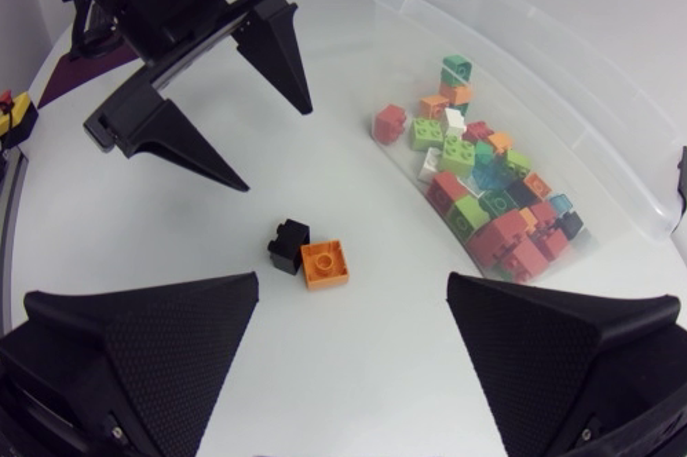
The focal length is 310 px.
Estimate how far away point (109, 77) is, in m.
0.39
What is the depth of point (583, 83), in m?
0.23
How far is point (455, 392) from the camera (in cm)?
20.1
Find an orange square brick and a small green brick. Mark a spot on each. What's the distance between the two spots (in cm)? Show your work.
Orange square brick: pixel (324, 264), depth: about 24.3 cm
Small green brick: pixel (456, 161), depth: about 23.7 cm
Gap across the image: about 13.2 cm
Depth gap = 24.3 - 23.7 = 0.6 cm
Distance = sqrt(gap across the image^2 + depth gap^2) = sqrt(13.2^2 + 0.6^2) = 13.2 cm
